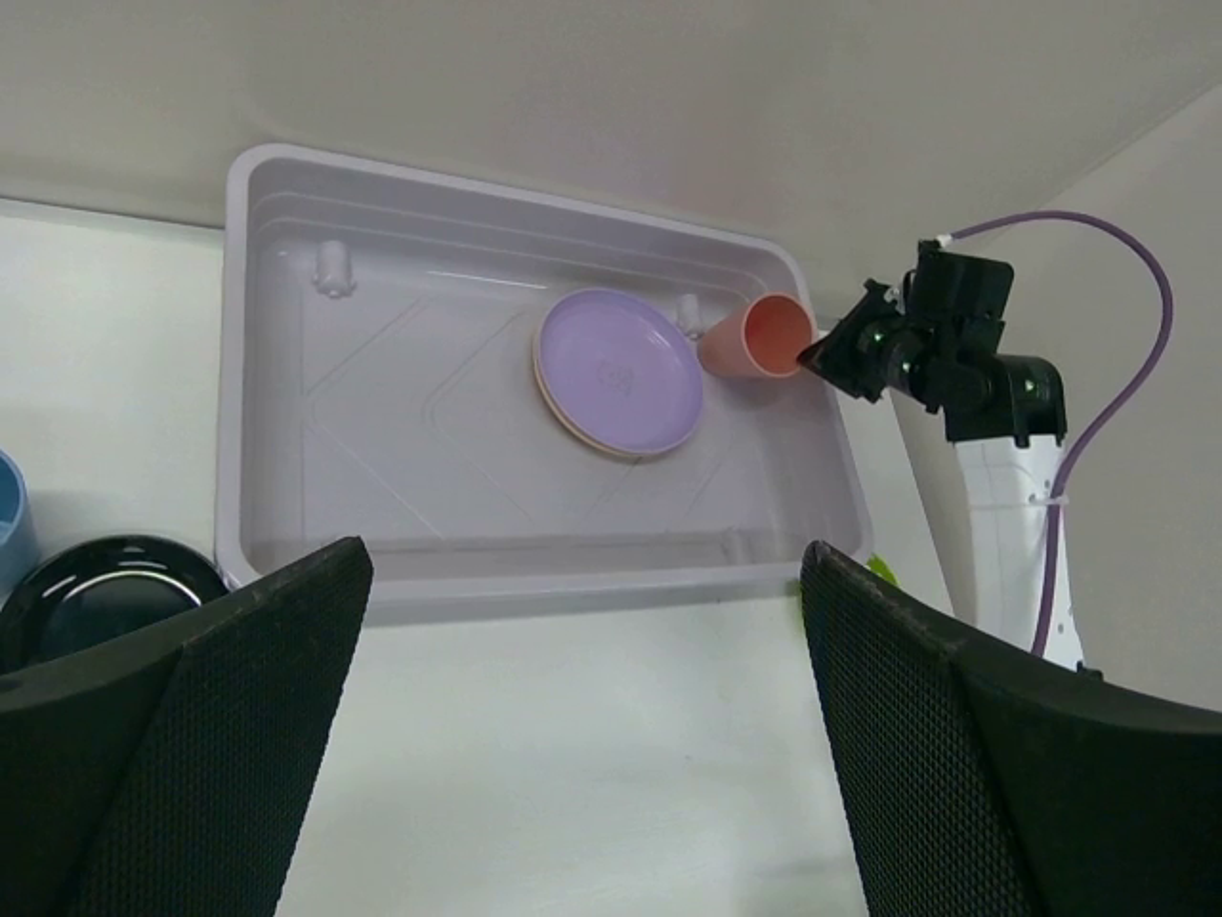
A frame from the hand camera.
How wide is the lilac plate at (617, 367) from the gripper's point of view? Roughly is fine. 20 cm
Straight-line distance, the salmon-pink cup at (760, 339) to the black plate at (107, 587)? Roughly is fine. 64 cm
Guess how far the black plate at (107, 587) is from the lens. Roughly is fine. 54 cm
